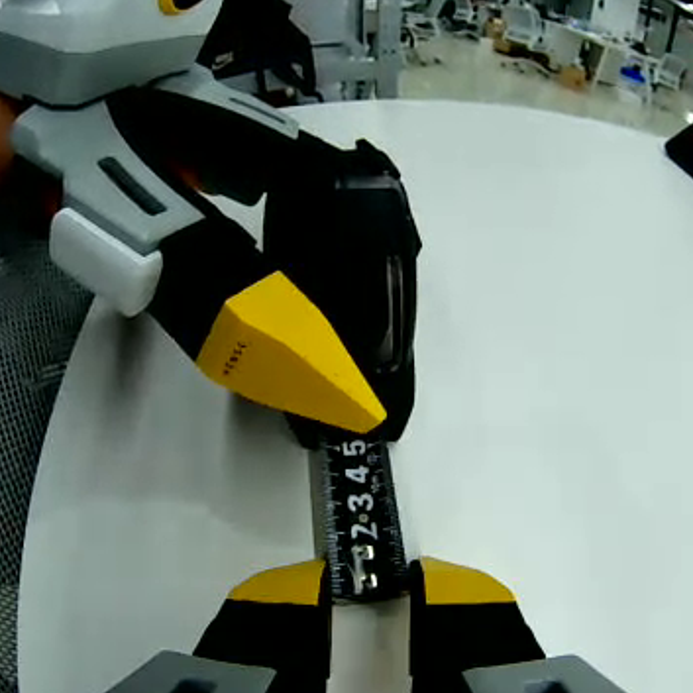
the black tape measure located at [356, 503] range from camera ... 13.1 centimeters
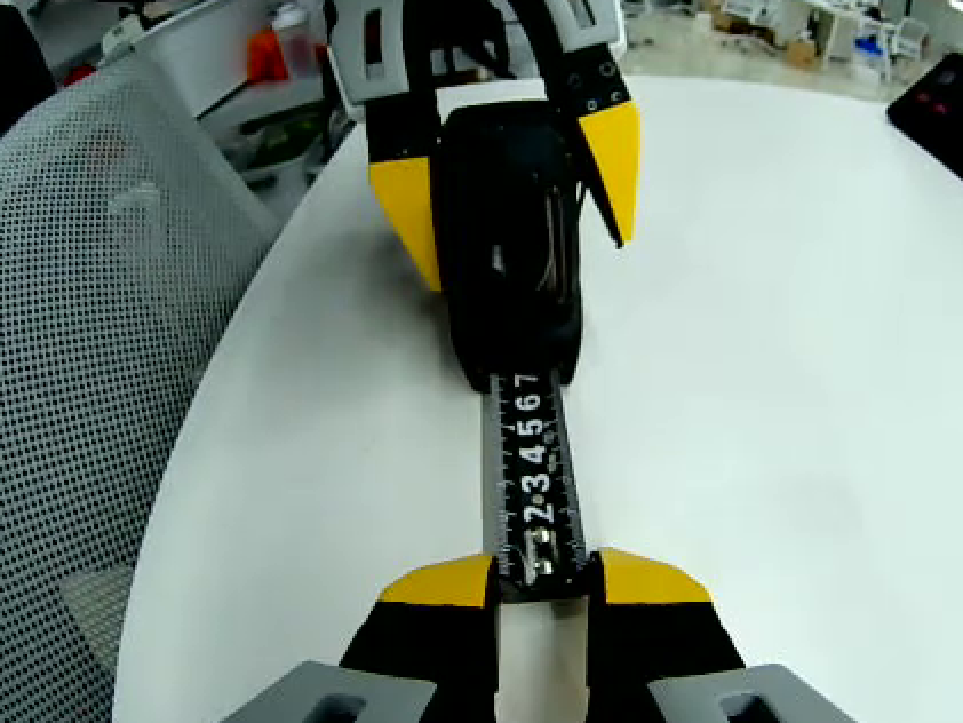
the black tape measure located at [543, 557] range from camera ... 11.6 centimeters
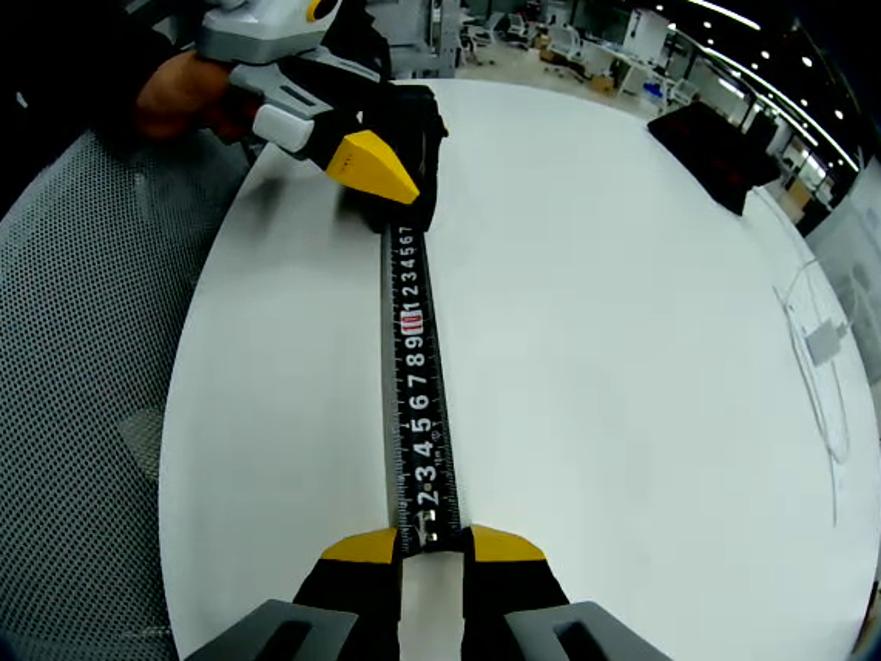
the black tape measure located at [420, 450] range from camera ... 12.0 centimeters
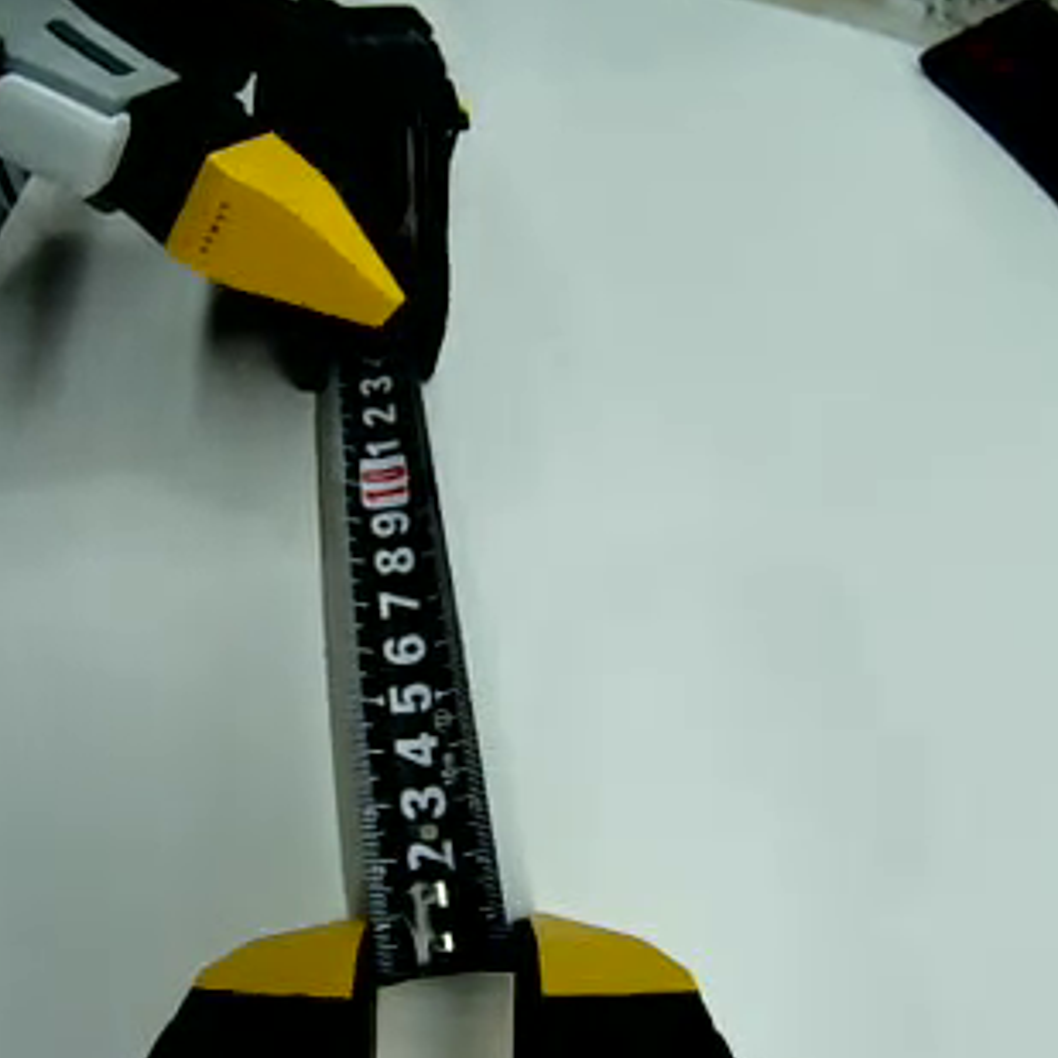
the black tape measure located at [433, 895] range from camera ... 10.9 centimeters
